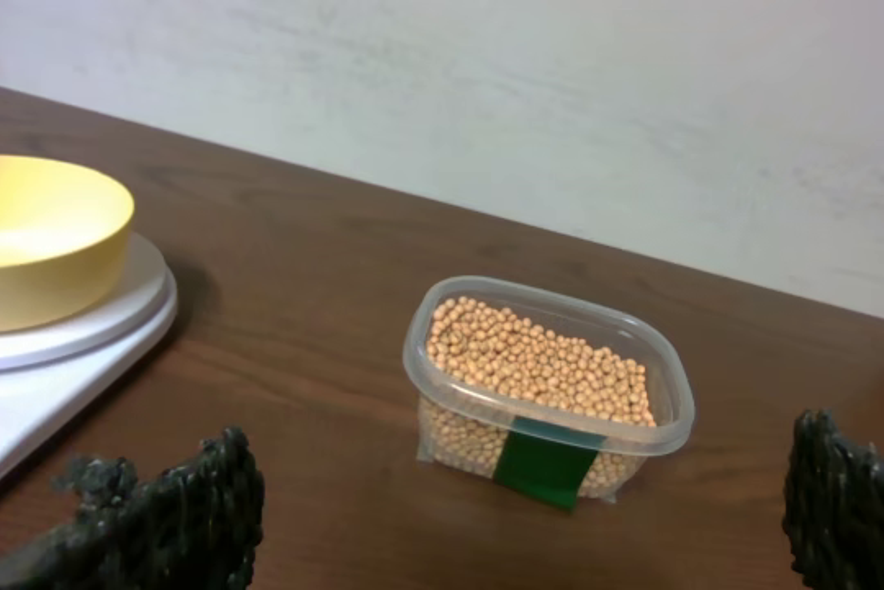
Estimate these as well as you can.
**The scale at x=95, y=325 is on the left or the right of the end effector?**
The answer is left.

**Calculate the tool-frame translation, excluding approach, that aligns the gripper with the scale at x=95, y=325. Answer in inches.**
It's 8.6 inches to the left and 2.3 inches down.

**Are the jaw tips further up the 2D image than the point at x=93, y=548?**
Yes.

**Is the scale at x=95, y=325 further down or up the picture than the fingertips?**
In the picture, the scale at x=95, y=325 appears further up.

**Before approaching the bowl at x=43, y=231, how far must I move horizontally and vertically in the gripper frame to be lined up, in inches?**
To center the bowl at x=43, y=231 on the tool axis, the gripper moves 10.8 inches to the left and 0.9 inches down.

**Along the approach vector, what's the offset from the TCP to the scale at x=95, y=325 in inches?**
Looks like 6.6 inches.

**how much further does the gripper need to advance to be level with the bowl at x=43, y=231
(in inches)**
Around 8.6 inches to go.

